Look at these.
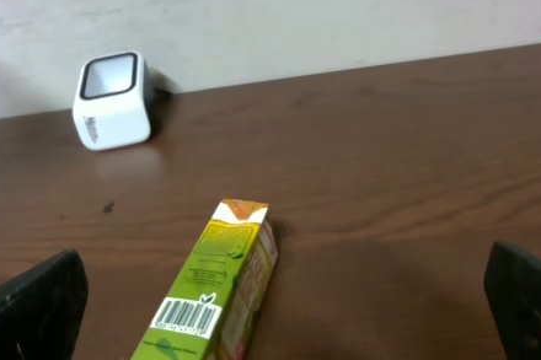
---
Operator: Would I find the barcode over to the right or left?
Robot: left
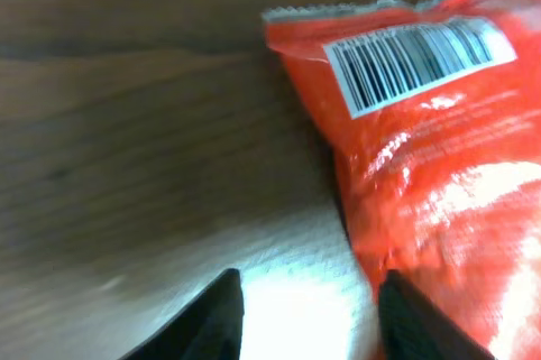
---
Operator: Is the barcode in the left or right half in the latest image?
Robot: right
